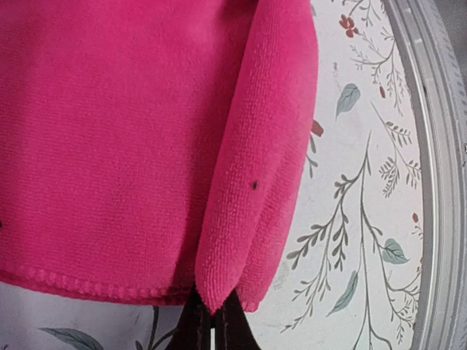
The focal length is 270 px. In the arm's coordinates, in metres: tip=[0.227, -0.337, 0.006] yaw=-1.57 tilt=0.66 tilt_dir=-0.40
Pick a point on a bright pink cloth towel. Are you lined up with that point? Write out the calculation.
Bright pink cloth towel: at (137, 100)
Spot straight below the gripper: (207, 286)
Offset right in the picture: about -0.028 m
Offset up in the picture: about 0.068 m
Picture right, in the arm's axes = (cos(yaw), sin(yaw)) = (cos(-1.57), sin(-1.57)) = (0.001, -1.000)
Picture up, in the arm's axes = (-sin(yaw), cos(yaw)) = (1.000, 0.001)
Move = offset right * picture right + offset up * picture up = -0.028 * (0.001, -1.000) + 0.068 * (1.000, 0.001) = (0.068, 0.028) m
Target = tip + move = (0.227, -0.337) + (0.068, 0.028) = (0.295, -0.309) m
Distance to move = sqrt(0.068^2 + 0.028^2) = 0.074 m
Lined up (within 0.02 m)? 0.074 >= 0.02, so no
